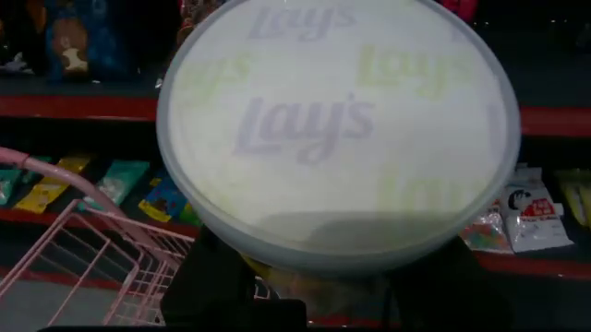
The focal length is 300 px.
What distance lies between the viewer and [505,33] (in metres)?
0.618

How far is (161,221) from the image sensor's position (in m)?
0.825

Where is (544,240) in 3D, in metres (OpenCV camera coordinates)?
(0.589, 0.163, 0.710)

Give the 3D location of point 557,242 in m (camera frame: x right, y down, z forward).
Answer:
(0.617, 0.167, 0.707)

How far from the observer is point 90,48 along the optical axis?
555mm

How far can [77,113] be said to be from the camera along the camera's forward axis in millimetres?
565

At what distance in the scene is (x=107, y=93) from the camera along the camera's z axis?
559 millimetres

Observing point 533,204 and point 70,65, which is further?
point 533,204

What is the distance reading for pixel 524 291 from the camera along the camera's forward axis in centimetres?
99.4

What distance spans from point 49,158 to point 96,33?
0.721 metres

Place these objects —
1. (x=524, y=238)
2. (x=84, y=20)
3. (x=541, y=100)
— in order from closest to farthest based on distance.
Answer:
1. (x=541, y=100)
2. (x=84, y=20)
3. (x=524, y=238)

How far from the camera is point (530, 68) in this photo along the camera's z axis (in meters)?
0.505

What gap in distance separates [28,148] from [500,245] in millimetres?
1543

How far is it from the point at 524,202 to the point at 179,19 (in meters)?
0.904

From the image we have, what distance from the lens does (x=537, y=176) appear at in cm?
79.2

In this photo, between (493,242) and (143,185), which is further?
(143,185)

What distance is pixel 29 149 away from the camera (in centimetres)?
110.0

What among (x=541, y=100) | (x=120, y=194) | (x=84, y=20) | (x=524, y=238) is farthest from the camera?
(x=120, y=194)

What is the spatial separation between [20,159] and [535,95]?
839 mm

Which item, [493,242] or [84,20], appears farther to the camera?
[493,242]

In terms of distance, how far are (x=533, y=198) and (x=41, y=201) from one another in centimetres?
139.3

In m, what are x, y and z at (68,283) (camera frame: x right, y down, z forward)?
(-0.943, 0.467, 1.245)

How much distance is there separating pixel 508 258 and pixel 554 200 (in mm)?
256
